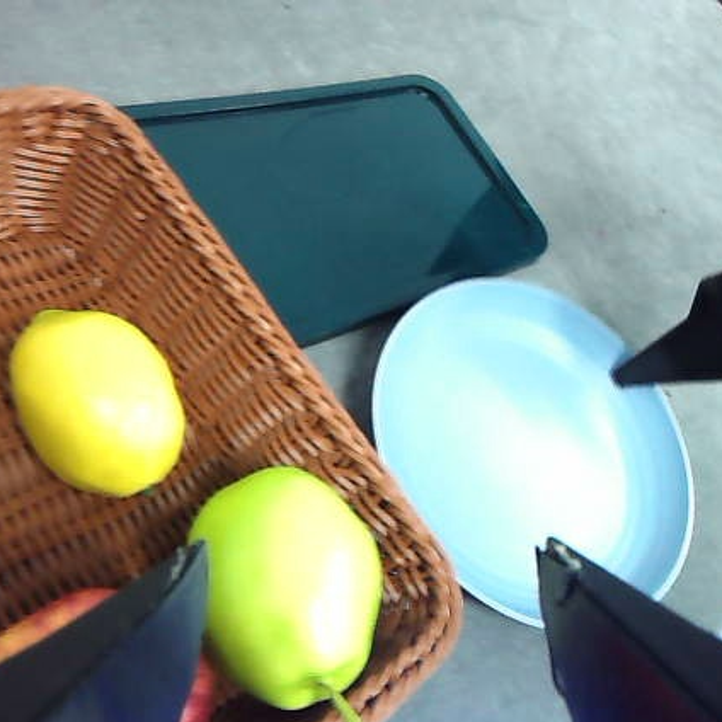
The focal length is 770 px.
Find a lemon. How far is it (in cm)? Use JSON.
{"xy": [97, 402], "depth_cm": 28.1}
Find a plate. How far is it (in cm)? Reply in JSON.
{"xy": [499, 426], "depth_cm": 44.5}
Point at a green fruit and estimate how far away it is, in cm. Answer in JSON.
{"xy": [290, 583], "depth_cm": 25.8}
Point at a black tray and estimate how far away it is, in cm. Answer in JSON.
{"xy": [329, 188], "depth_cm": 46.9}
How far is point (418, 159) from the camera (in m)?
0.52
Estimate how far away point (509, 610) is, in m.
0.37
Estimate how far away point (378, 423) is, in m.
0.39
